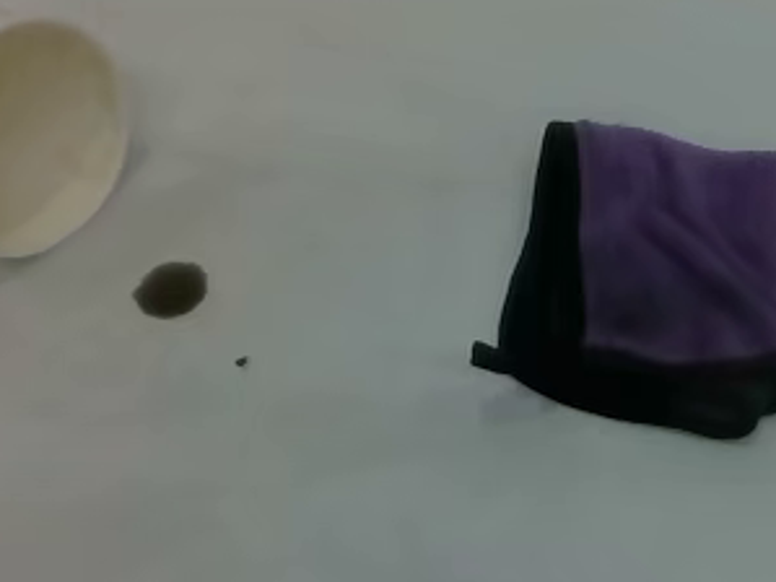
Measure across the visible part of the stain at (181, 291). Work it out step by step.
True span ≈ 2.6 cm
Opposite edges: (136, 291), (206, 291)
Span in the image = 206 − 136 = 70 px
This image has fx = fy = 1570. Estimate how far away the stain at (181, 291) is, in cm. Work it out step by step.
Depth = focal length × true span ÷ span in the image = 1570 × 2.6 ÷ 70 = 58.3 cm
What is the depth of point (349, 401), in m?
0.57
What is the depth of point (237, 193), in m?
0.62
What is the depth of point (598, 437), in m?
0.56
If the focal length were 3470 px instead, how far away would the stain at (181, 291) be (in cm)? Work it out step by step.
Depth = focal length × true span ÷ span in the image = 3470 × 2.6 ÷ 70 = 128.9 cm
